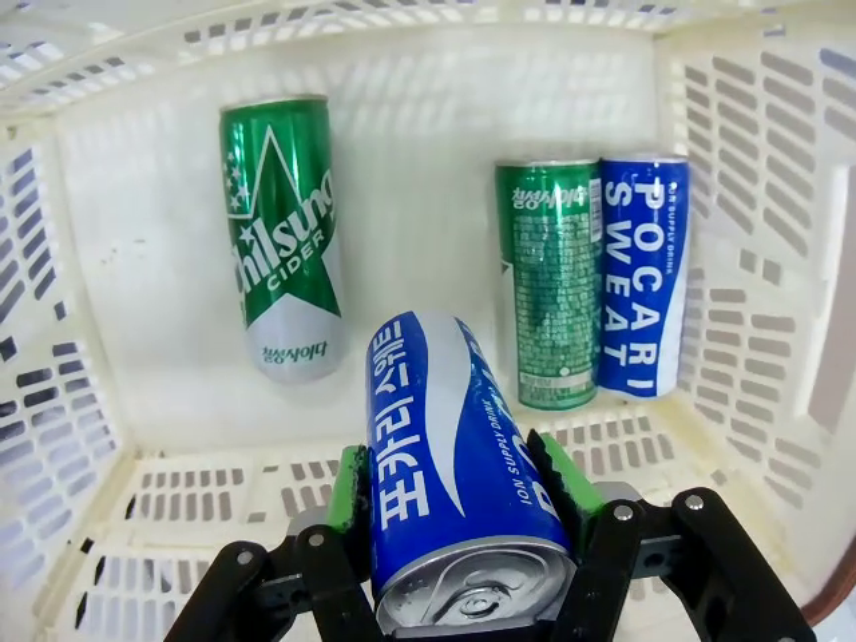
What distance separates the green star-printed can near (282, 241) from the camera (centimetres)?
20.3cm.

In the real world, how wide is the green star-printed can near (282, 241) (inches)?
1.9in.

